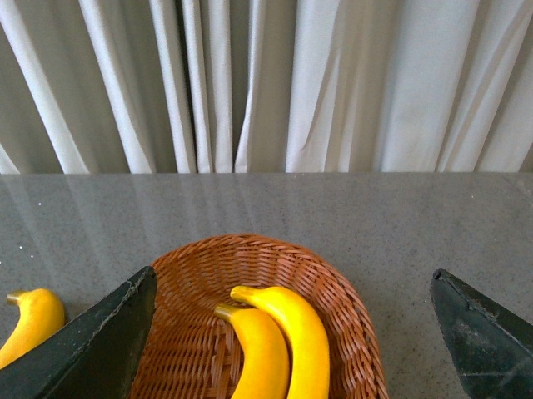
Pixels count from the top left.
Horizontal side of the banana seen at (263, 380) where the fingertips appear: right
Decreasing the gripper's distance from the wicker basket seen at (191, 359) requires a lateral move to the left.
